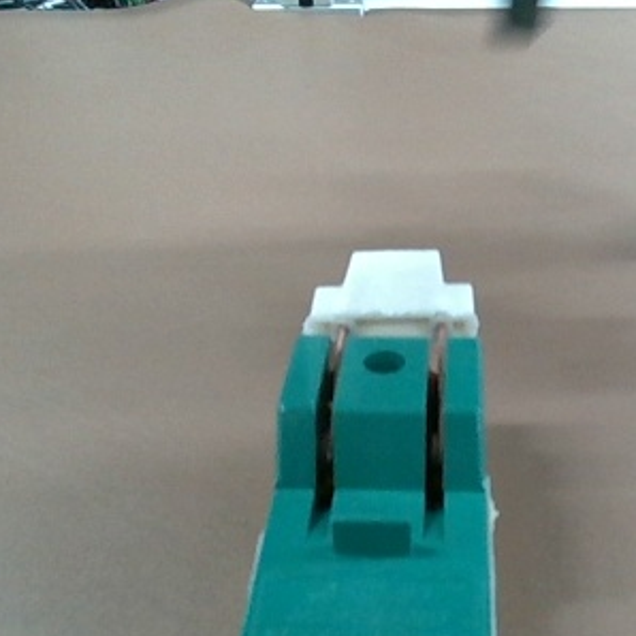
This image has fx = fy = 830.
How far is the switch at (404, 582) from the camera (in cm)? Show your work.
Real span ≈ 4.3 cm
Edge pixels: (250, 582), (494, 582)
Span in pixels = 494 − 250 = 244 px
Depth = focal length × real span / span in pixels = 830 × 4.3 / 244 = 14.6 cm
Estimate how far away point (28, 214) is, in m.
0.34
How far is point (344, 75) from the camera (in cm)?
48.3
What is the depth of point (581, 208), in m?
0.35
